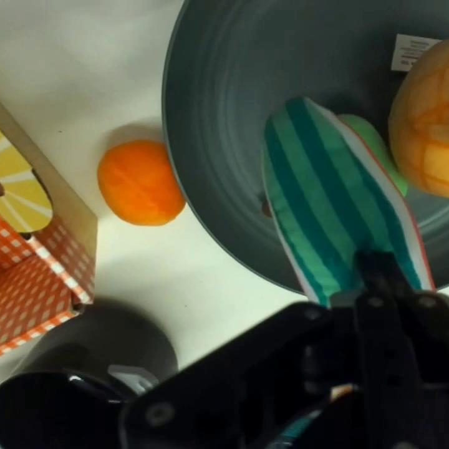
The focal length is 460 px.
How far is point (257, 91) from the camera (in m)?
0.29
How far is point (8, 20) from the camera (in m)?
0.27
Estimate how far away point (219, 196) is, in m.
0.31
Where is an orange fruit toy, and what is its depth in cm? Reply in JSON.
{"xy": [141, 183], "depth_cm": 27.8}
